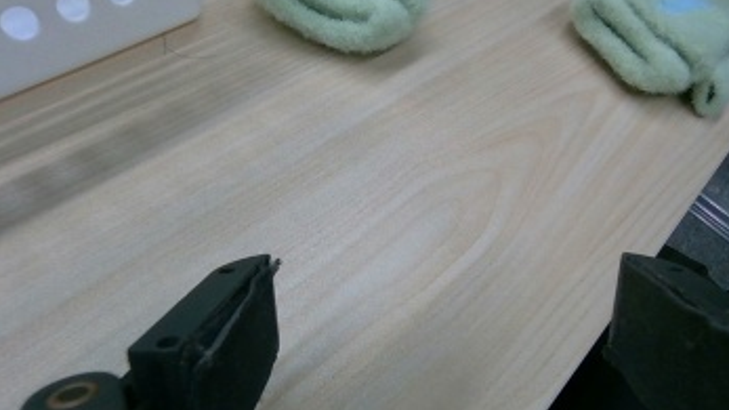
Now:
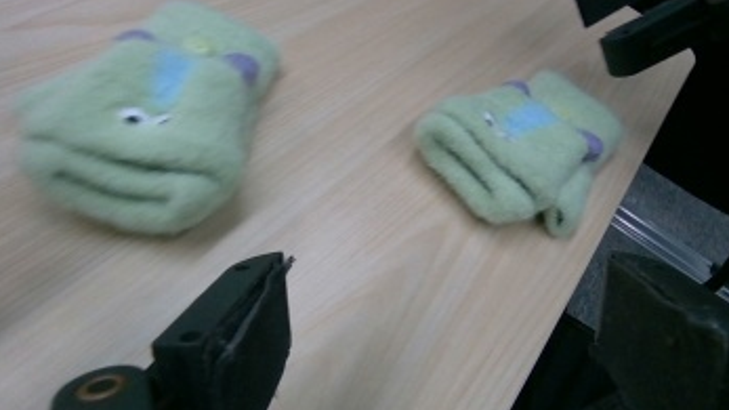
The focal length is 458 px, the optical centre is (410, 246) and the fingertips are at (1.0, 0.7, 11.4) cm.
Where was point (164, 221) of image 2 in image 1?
[362, 37]
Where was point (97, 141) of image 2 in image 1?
out of view
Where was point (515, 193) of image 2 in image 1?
[673, 59]
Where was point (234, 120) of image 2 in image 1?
out of view
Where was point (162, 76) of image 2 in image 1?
out of view
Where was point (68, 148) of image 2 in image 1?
out of view
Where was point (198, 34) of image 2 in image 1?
out of view
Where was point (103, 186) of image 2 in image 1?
[312, 0]
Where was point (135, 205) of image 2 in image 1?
[338, 20]
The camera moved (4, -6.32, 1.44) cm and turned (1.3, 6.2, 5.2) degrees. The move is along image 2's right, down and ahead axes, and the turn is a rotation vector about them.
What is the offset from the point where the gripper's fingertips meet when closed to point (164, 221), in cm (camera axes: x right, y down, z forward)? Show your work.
Match in image 1: (362, 37)
Lens distortion: small
Corrected for the turn = (362, 37) rotated by (-1.3, -6.2, -5.2) degrees = (293, 53)
Disparity in y = 53 - 221 = -168 px
Pixels from centre = 53 - 246 = -193 px
Depth = (focal length * move down - pixels from centre * move ahead) / disparity = (458 * (-6.32) - (-193) * 1.44) / (-168) = (-2894.56 - (-277.92)) / (-168) = -2616.64 / (-168) = 15.6 cm
Right of the camera = (x - centre x) * depth / focal length = (164 - 410) * 15.6 / 458 = -8.4 cm
Down from the camera = (y - centre y) * depth / focal length = (221 - 246) * 15.6 / 458 = -0.9 cm
From the fingertips = (right, down, depth) - fingertips = (-8.4, -0.9, 15.6) - (1.0, 0.7, 11.4) = (-9.4, -1.6, 4.2) cm
If I closed now, would that point be between the fingertips? no
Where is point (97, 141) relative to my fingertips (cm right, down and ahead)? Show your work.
Match in image 1: out of view, so can't triangulate
Depth ≈ 15.1 cm
Right of the camera = (x - centre x) * depth / focal length = (97 - 410) * 15.1 / 458 = -10.3 cm
Down from the camera = (y - centre y) * depth / focal length = (141 - 246) * 15.1 / 458 = -3.5 cm
From the fingertips = (right, down, depth) - fingertips = (-10.3, -3.5, 15.1) - (1.0, 0.7, 11.4) = (-11.3, -4.2, 3.7) cm
If I closed now, would that point be between the fingertips? no
